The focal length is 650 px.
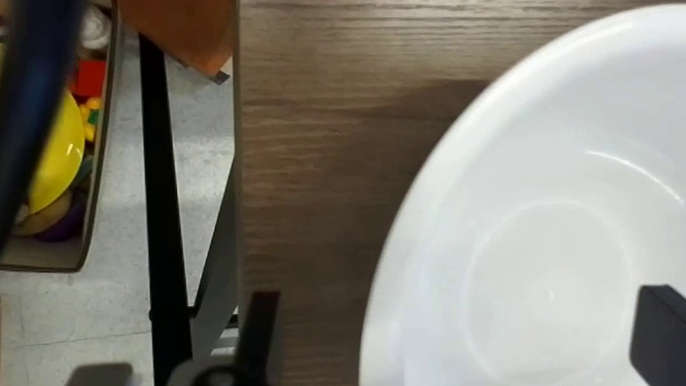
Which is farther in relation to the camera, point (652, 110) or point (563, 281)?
point (563, 281)

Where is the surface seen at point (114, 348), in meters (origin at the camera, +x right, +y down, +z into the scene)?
(-0.317, 0.215, 0.892)

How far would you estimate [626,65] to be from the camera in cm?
20.0

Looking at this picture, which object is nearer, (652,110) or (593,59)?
(593,59)

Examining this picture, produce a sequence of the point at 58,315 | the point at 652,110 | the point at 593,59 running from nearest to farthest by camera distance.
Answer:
the point at 593,59, the point at 652,110, the point at 58,315

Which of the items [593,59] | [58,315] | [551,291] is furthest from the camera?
[58,315]

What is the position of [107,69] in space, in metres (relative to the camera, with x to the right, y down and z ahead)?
(-0.231, -0.120, 0.652)

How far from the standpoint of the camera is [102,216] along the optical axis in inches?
34.10

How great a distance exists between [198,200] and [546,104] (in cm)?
76.4

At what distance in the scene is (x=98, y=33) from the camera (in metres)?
0.683

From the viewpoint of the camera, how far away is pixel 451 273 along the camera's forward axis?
23.9 centimetres

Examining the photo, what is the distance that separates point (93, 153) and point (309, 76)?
1.758ft

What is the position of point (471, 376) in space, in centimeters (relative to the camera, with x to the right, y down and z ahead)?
(4.9, 7.1, 24.6)

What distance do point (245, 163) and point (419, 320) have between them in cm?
8.2

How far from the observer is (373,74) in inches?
9.40

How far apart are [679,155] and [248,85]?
0.159 meters

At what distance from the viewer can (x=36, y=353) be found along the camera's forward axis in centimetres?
85.9

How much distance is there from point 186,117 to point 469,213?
72.3 centimetres

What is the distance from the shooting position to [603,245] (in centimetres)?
26.1

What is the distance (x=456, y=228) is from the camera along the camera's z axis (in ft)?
0.770

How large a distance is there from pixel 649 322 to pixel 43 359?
0.875 m

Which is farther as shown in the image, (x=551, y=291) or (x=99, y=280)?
(x=99, y=280)

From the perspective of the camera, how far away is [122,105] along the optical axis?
0.856 m
